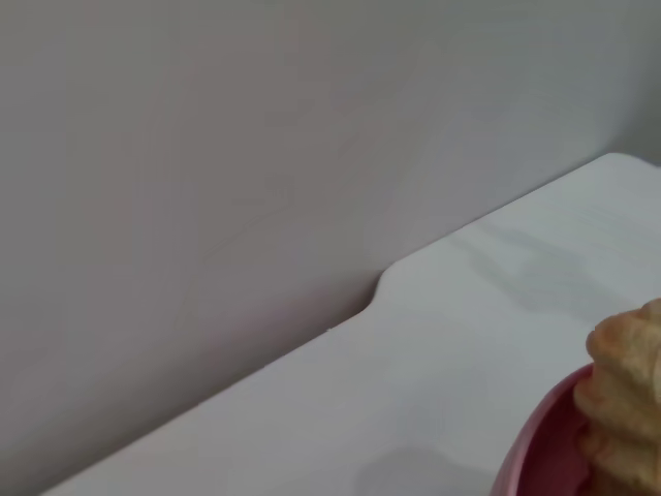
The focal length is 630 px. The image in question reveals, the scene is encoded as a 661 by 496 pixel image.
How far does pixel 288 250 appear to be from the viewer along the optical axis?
382 millimetres

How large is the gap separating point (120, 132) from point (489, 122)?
0.30 meters

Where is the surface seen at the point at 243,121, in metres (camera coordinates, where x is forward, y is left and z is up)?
(0.304, 0.039, 0.062)

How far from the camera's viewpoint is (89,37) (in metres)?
0.23

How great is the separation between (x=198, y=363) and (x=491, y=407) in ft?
0.57

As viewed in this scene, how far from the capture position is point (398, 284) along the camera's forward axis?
0.46 metres

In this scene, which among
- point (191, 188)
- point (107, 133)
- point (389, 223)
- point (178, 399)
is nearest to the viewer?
point (107, 133)

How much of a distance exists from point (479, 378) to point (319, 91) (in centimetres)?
20.0

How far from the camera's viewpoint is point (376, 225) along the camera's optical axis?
43.8 centimetres

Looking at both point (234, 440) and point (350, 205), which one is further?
point (350, 205)

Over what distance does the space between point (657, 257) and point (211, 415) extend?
389 mm

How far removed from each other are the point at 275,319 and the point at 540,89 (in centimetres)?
28.2

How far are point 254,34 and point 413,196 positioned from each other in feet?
0.67

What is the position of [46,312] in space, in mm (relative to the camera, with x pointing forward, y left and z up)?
(282, 123, -28)

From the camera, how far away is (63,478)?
13.46 inches

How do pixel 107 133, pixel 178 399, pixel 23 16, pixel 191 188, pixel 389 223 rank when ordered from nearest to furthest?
1. pixel 23 16
2. pixel 107 133
3. pixel 191 188
4. pixel 178 399
5. pixel 389 223

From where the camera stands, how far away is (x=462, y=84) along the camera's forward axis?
420 mm

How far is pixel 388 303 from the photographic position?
0.44 metres

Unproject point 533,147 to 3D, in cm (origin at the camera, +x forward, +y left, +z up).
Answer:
(55.1, -18.2, 9.0)

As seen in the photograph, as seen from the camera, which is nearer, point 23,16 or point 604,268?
point 23,16

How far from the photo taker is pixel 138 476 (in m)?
0.32

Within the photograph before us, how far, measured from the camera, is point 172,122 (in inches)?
10.88

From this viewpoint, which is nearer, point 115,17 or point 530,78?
point 115,17
